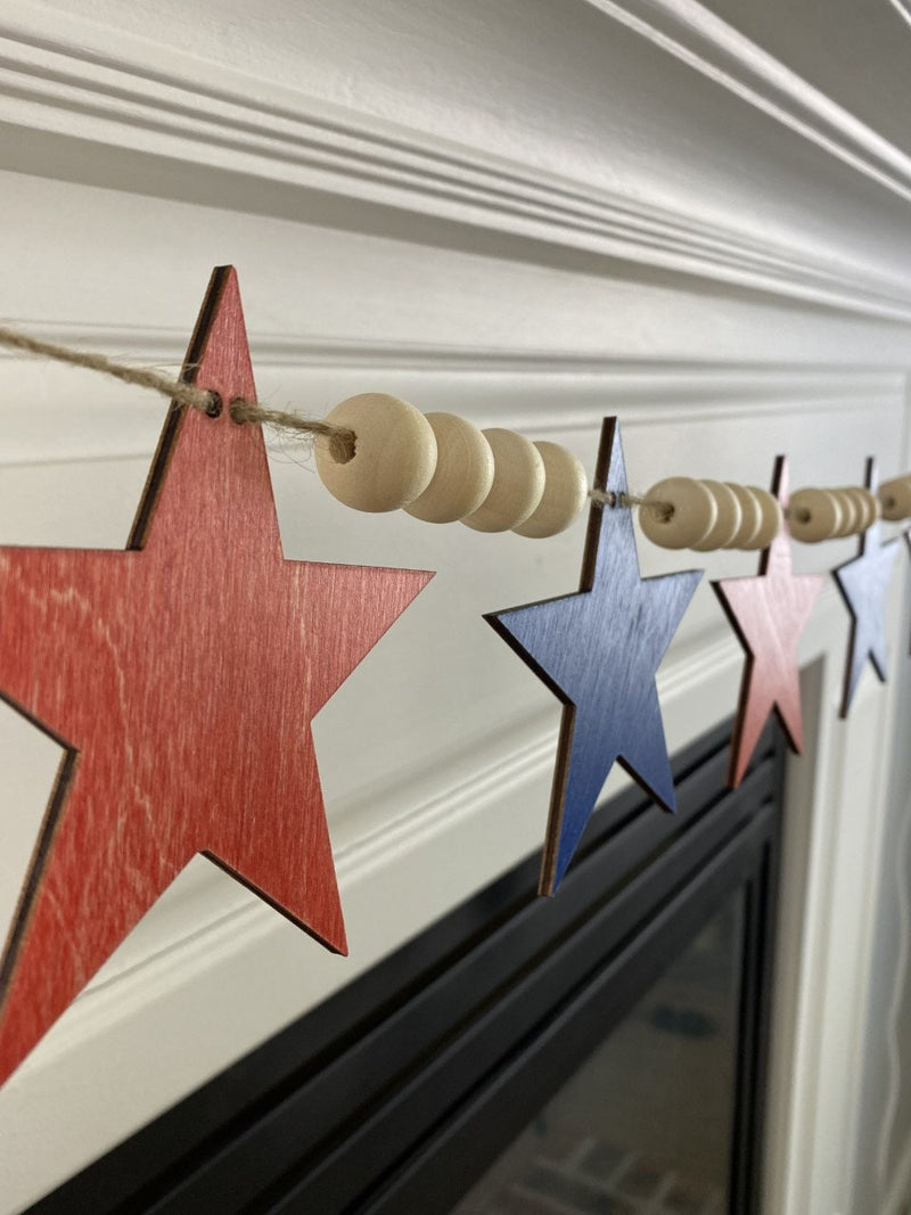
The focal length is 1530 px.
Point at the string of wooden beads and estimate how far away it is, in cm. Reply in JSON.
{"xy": [450, 470], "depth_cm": 28.8}
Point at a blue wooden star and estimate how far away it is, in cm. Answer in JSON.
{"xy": [601, 666], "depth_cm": 34.9}
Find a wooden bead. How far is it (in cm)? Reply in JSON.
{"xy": [380, 453], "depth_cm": 27.1}
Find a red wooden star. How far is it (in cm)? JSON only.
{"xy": [768, 640], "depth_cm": 43.9}
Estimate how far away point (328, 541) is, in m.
0.369
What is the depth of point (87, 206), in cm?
29.6
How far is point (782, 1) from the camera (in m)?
0.352
